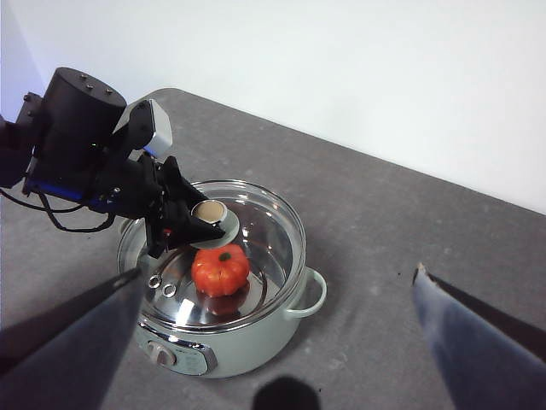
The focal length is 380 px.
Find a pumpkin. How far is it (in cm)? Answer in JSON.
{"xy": [220, 268], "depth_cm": 52.8}
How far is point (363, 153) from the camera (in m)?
0.899
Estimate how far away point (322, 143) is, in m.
0.926
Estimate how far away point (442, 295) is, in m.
0.111
